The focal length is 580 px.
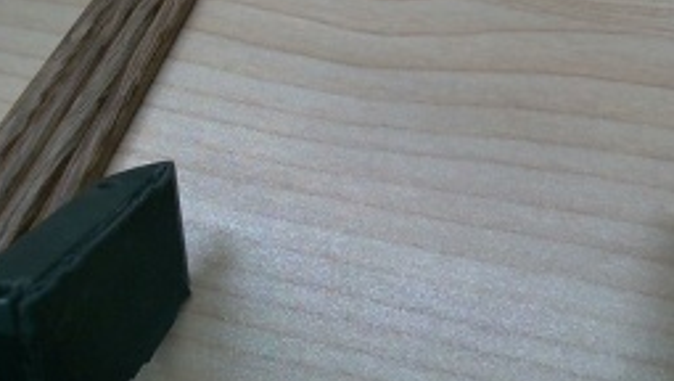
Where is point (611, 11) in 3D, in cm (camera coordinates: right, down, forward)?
(6.0, -3.9, 11.7)

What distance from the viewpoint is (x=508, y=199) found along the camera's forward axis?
0.103 meters

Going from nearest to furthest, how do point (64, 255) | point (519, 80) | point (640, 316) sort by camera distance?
point (64, 255) → point (640, 316) → point (519, 80)

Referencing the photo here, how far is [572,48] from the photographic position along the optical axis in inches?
4.51

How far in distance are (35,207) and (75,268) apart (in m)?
0.049

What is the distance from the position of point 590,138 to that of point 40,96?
10.7 centimetres

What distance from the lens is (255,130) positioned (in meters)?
0.114

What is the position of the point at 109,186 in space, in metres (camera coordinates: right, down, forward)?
(-0.030, -0.001, 0.080)

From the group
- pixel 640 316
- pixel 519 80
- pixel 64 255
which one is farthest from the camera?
pixel 519 80

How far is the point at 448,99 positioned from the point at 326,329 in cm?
5.0

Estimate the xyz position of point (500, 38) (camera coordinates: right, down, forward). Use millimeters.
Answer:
(35, -32, 117)

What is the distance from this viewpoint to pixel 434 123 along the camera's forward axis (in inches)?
4.36

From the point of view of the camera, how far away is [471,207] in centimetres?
10.3

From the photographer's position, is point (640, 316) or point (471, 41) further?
point (471, 41)

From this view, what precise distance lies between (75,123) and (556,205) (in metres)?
0.091

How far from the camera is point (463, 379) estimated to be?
0.092 m

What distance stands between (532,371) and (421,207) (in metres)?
0.033

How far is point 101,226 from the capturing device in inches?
2.76

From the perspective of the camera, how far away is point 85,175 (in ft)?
0.357

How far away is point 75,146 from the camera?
11.1 centimetres

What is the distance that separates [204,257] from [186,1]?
0.186ft

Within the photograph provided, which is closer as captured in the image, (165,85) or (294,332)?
(294,332)

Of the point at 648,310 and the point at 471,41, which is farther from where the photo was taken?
the point at 471,41
